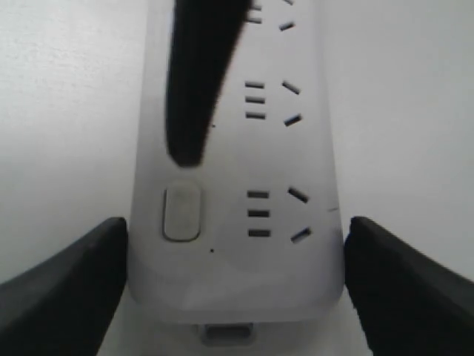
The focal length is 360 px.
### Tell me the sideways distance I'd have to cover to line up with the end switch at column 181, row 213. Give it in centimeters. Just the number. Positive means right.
-1.9

